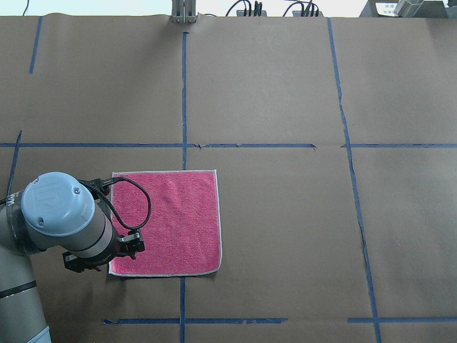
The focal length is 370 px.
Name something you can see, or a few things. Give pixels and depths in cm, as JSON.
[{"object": "black metal plate", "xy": [386, 8], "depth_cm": 110.0}, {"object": "aluminium frame post", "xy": [183, 10], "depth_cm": 99.1}]
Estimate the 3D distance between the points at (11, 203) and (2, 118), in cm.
56.0
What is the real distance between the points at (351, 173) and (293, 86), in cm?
27.2
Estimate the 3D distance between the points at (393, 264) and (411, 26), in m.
0.68
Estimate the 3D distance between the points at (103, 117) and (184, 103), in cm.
20.7
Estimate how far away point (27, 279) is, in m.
0.47
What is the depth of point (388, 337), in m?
0.75
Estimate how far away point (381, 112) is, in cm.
93.5
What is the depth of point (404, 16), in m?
1.05
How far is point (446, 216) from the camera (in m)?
0.84
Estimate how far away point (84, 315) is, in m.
0.76
